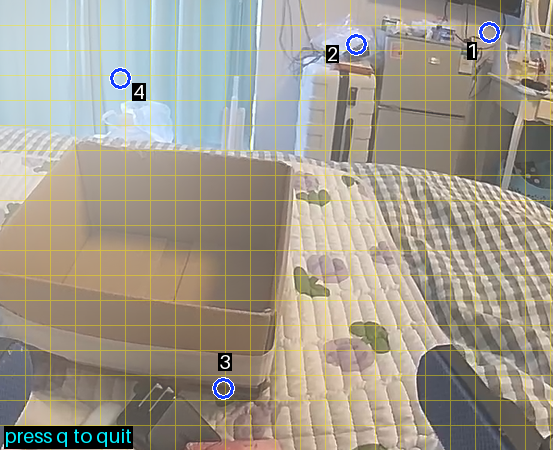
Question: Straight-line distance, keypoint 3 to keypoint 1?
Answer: Estimated: 2.24 m.

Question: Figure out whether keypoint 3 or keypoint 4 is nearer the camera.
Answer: Closer: keypoint 3

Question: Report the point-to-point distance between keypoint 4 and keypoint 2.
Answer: About 1.23 m.

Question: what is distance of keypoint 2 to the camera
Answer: 1.74 m or so.

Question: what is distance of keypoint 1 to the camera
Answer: Maybe 1.98 m.

